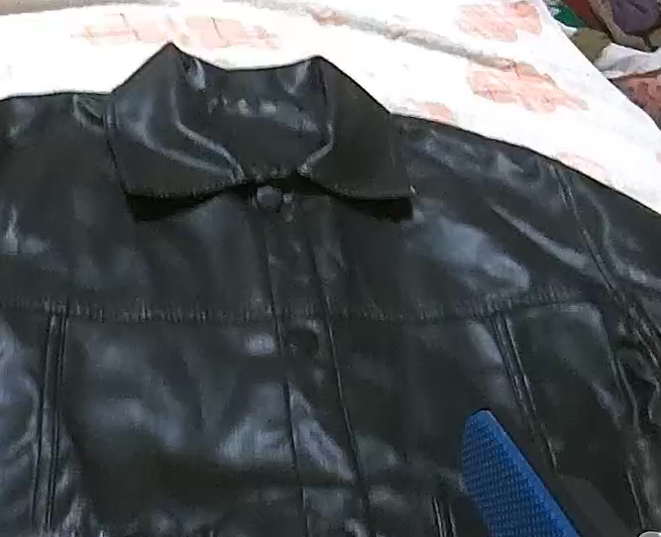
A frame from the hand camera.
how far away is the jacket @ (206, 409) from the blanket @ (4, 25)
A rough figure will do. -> approx 37 centimetres
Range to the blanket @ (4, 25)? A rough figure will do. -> I'd say 43 centimetres.
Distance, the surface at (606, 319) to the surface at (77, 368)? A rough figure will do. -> I'd say 29 centimetres.
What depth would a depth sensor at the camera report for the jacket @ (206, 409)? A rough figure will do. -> About 26 centimetres from the camera.
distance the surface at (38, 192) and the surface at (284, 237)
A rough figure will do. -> Somewhere around 14 centimetres.
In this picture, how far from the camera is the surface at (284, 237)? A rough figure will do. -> 34 centimetres from the camera.
